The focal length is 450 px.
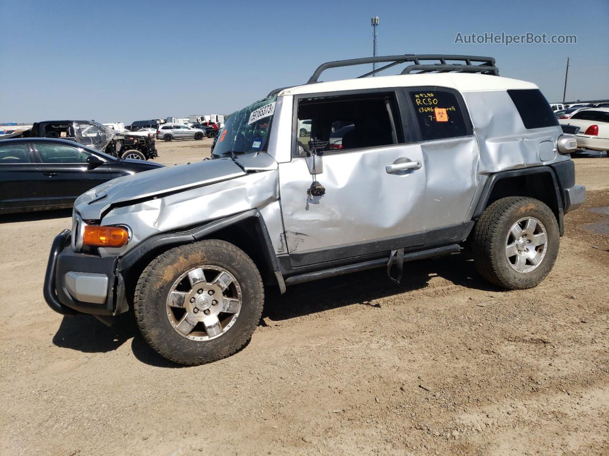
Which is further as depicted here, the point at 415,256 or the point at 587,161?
the point at 587,161

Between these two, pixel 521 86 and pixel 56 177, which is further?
pixel 56 177

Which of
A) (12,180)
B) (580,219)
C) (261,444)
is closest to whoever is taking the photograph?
(261,444)

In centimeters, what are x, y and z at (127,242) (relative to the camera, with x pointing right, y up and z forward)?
(-120, -10, 302)

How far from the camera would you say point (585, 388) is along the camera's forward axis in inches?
107

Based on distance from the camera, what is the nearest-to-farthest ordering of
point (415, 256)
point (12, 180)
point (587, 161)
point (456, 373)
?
point (456, 373) < point (415, 256) < point (12, 180) < point (587, 161)

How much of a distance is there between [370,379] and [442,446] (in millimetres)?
706

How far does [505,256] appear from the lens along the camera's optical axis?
161 inches

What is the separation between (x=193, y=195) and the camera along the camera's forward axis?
3.13 metres

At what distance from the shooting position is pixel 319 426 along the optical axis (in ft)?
8.31

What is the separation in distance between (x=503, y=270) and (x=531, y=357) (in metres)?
1.15

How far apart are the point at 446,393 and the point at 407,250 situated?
1358 mm

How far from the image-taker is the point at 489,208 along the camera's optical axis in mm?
4125

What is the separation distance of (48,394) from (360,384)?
81.9 inches

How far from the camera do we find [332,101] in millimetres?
3654

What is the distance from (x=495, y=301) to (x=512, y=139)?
58.5 inches

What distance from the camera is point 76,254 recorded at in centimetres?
320

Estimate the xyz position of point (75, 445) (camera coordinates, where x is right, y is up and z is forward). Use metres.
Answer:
(-1.28, -1.22, 2.50)

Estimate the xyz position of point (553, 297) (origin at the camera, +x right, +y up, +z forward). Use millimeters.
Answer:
(2259, -629, 4062)

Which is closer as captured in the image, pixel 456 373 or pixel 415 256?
pixel 456 373

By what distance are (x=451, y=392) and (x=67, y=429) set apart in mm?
2317

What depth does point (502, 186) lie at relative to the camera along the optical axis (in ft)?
14.3

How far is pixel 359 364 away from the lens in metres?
3.14
